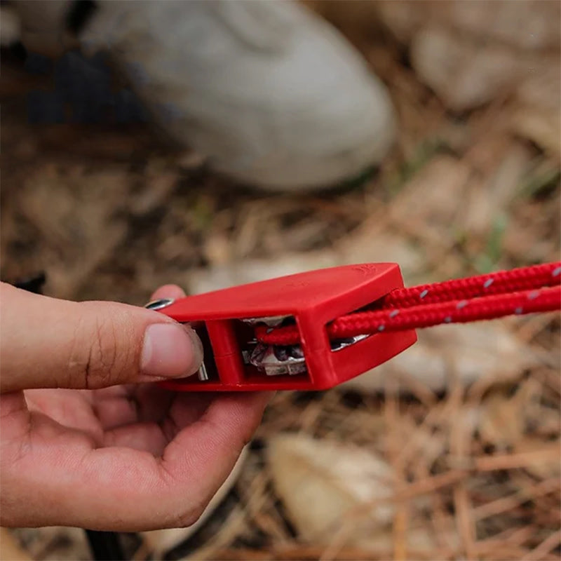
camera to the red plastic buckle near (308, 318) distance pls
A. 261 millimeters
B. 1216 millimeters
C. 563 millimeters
A.
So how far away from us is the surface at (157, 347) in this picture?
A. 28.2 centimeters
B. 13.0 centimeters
A.
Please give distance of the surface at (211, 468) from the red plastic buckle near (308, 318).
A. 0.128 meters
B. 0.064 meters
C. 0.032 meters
B.
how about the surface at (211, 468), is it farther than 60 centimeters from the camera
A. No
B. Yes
A.
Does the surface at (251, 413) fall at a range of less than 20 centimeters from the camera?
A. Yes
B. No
B.
